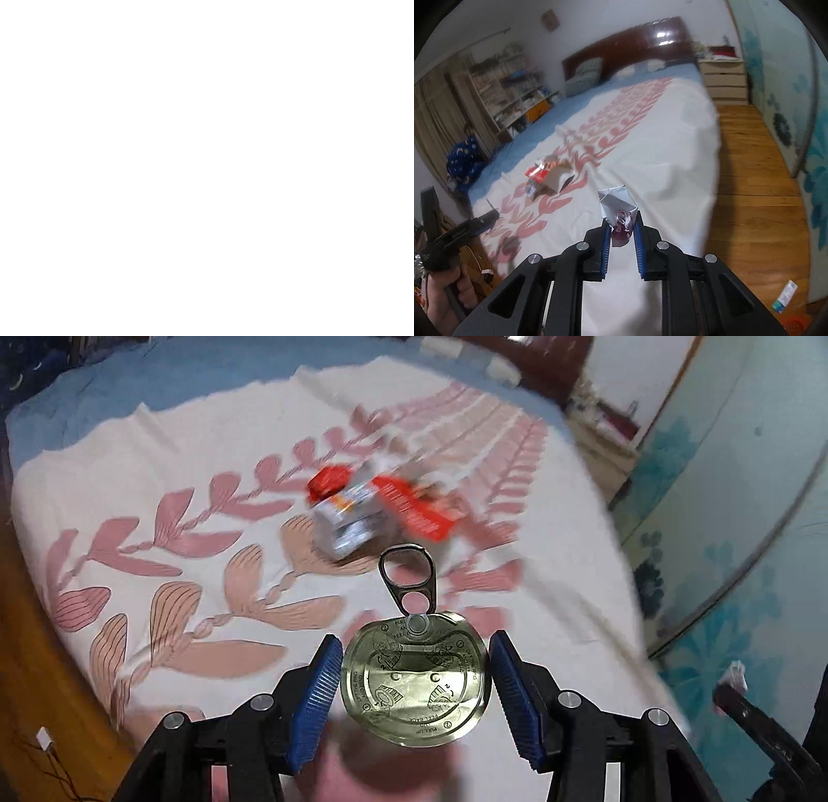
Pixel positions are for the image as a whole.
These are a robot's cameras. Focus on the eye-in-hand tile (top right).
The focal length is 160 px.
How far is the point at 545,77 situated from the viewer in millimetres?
2175

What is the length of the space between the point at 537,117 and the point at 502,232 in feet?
7.195

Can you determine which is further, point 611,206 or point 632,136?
point 632,136

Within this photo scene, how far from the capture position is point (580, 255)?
2.90 inches

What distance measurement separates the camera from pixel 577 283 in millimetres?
56

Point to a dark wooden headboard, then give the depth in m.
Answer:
(634, 44), 1.376 m

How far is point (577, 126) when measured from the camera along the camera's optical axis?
0.732 metres

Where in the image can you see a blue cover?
[576,102]

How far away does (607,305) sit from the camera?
0.132m

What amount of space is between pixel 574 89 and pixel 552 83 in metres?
1.008

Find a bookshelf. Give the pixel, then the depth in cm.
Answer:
[510, 88], 171.5 cm

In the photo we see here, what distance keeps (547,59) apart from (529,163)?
7.977 feet

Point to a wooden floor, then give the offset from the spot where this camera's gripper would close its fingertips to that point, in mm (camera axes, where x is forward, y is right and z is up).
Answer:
(755, 166), offset (583, 825, 106)

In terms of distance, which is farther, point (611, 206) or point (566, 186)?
point (566, 186)

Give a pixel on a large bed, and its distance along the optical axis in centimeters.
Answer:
[673, 145], 30.2 centimeters

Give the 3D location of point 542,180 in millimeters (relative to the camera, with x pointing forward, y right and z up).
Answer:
(325, -173, -7)

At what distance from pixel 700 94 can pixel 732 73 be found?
1112 millimetres

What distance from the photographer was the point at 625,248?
18.1 centimetres

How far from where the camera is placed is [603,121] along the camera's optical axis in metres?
0.641

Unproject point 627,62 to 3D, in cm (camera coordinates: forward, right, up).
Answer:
(153.7, 7.3, 136.8)

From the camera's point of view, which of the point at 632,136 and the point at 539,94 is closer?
the point at 632,136

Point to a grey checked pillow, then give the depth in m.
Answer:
(582,75), 1.616 m

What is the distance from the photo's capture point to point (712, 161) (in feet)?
0.918
